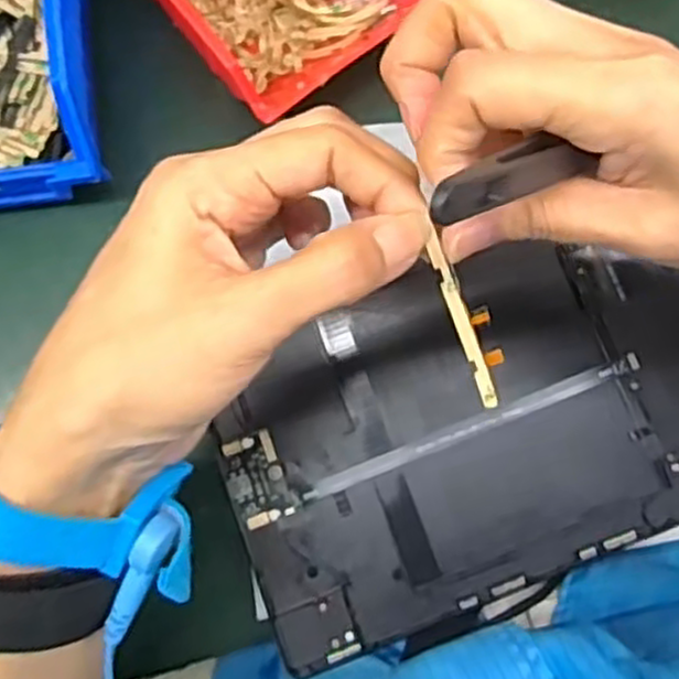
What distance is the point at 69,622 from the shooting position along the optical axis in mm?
240

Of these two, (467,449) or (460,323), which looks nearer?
(460,323)

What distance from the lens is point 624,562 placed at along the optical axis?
448 mm

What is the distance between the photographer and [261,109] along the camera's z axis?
1.070 ft

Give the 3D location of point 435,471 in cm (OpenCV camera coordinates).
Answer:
(4.1, 5.3, 34.7)

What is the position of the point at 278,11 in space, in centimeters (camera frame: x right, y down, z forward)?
(-2.8, -15.5, 36.7)

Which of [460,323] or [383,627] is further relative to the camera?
[383,627]

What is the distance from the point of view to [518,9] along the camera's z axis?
20.4cm

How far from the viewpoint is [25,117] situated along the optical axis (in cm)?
35.4

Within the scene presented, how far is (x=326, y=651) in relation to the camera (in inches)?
13.36

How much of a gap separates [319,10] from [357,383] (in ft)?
0.566

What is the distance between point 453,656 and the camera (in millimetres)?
304

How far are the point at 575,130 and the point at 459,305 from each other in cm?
5.8

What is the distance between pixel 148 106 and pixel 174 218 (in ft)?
0.635

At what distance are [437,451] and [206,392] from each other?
159 millimetres

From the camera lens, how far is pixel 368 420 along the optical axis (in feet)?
1.154

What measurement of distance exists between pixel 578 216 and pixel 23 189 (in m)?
0.239

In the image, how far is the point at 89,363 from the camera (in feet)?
0.682

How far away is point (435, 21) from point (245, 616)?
0.244m

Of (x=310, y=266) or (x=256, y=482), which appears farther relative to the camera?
(x=256, y=482)

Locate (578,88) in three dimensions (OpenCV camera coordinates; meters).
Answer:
(0.058, -0.061, 0.187)
